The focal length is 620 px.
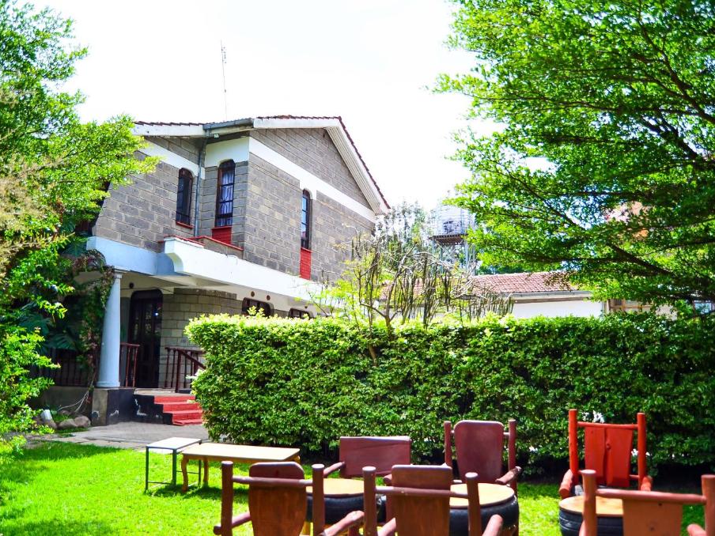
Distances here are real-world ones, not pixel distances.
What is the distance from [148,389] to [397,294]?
8.05 m

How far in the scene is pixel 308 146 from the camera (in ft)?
59.6

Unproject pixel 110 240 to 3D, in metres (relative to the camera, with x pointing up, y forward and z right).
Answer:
(0.56, 12.66, -5.09)

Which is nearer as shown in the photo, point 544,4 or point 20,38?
point 544,4

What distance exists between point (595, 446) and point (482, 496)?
1.65 meters

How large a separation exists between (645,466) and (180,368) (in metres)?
12.1

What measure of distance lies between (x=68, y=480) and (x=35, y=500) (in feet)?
2.98

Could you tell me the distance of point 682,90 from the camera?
5.63 m

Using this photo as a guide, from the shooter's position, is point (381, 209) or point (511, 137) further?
point (381, 209)

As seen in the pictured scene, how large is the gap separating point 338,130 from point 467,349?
12.3 m

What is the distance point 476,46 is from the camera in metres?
6.37

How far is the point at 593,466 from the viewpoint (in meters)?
5.36

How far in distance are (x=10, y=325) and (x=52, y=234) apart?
4.38m

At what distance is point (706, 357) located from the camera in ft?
23.2

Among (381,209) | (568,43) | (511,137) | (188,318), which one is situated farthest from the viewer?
(381,209)

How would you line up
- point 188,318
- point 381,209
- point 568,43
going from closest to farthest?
point 568,43 → point 188,318 → point 381,209

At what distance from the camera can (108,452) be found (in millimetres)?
9084

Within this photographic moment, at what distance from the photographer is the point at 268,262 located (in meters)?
16.0

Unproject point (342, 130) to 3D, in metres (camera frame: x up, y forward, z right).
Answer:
(4.23, 19.04, -0.45)

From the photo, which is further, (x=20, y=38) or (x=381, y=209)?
(x=381, y=209)

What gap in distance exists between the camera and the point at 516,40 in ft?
19.4

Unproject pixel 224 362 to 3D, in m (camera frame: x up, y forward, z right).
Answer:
(-1.42, 9.31, -2.01)

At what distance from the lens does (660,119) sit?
618 cm
